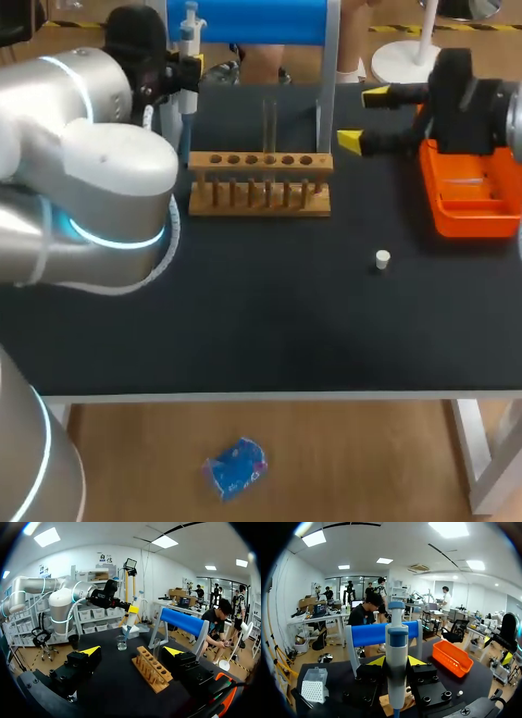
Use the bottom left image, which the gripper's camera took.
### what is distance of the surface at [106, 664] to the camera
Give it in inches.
Roughly 15.9 inches.

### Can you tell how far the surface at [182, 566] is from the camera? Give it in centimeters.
The depth is 332.1 centimeters.

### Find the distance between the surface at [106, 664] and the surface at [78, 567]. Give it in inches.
That's roughly 96.1 inches.

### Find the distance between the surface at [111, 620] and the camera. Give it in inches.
I'd estimate 89.9 inches.

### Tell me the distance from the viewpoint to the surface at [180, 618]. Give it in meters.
It's 0.357 meters away.

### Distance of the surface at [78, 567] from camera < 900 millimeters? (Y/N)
N

